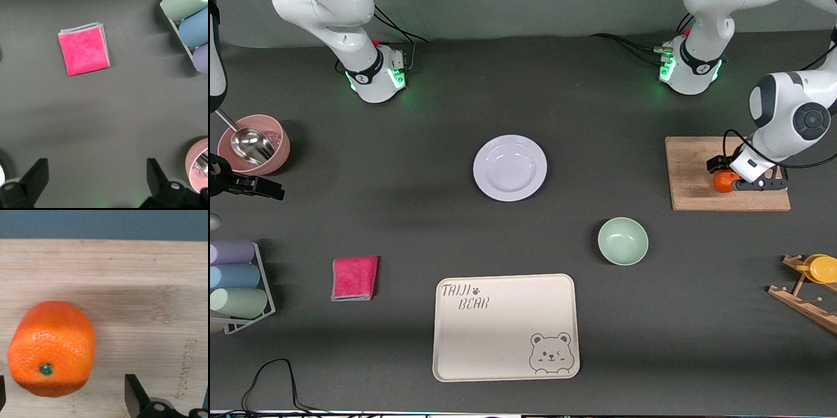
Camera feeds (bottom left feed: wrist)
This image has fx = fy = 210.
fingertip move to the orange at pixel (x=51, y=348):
Left: 0.7 cm / up: 4.0 cm / back: 2.8 cm
